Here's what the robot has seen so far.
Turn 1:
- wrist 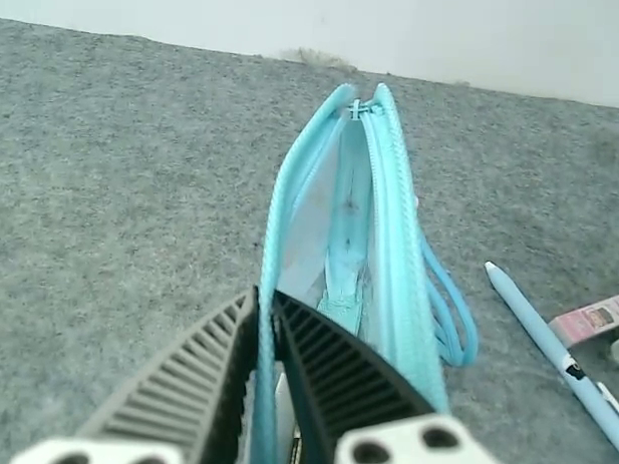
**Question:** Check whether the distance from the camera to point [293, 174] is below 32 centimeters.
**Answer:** Yes

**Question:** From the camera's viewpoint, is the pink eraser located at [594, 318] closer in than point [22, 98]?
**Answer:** Yes

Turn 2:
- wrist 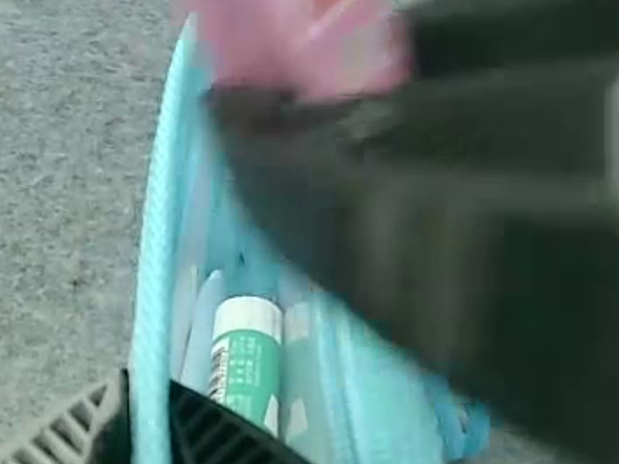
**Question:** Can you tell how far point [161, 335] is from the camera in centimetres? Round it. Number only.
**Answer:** 13

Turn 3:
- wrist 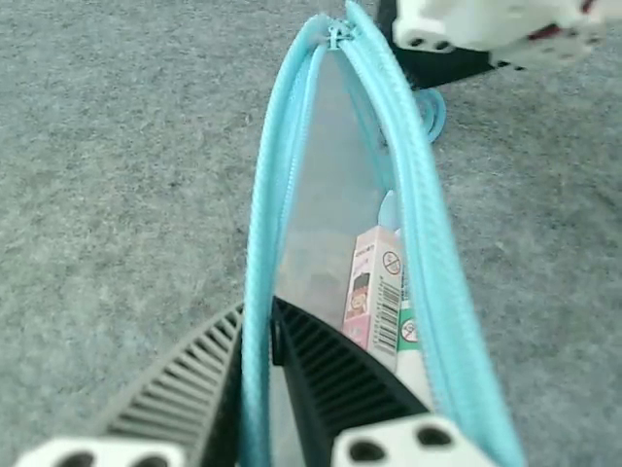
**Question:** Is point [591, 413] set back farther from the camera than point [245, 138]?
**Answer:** No

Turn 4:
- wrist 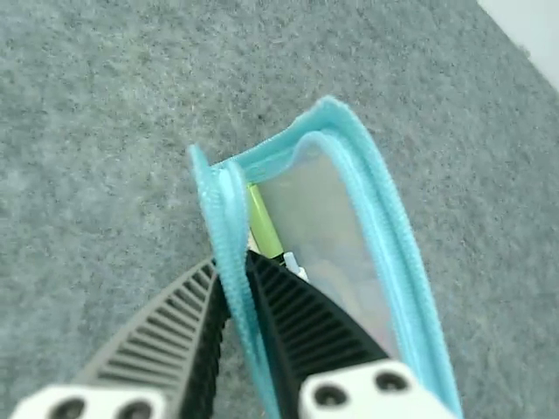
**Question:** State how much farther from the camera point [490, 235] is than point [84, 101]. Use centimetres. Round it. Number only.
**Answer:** 9

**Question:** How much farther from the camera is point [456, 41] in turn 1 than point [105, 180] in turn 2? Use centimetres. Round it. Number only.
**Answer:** 18

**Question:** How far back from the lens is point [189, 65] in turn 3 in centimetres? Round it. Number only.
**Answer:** 30

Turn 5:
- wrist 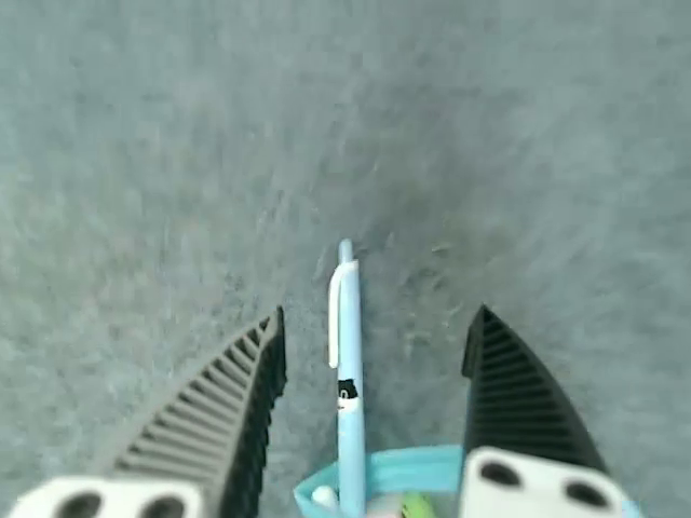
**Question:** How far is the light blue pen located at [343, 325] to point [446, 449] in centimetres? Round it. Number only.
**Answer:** 7

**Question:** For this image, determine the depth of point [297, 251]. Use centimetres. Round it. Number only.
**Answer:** 21

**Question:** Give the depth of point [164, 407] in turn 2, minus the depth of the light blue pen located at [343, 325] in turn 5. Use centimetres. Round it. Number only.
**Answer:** -9

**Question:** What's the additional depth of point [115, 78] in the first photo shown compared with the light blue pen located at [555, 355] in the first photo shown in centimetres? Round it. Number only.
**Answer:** 18

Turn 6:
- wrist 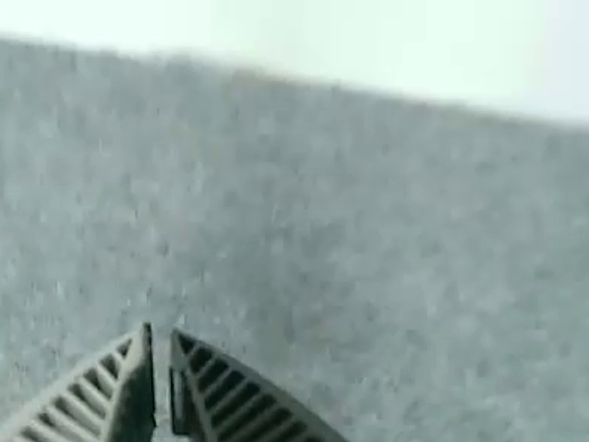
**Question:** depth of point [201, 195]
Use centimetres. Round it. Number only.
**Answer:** 30

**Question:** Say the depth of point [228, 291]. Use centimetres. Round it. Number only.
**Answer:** 29

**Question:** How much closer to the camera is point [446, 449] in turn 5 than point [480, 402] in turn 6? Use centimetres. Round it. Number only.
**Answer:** 9

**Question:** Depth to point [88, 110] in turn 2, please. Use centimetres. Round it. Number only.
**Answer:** 43

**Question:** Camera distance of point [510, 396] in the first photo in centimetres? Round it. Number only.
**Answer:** 31

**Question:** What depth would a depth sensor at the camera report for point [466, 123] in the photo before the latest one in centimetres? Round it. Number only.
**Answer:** 22

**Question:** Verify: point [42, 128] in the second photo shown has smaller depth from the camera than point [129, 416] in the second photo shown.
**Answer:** No

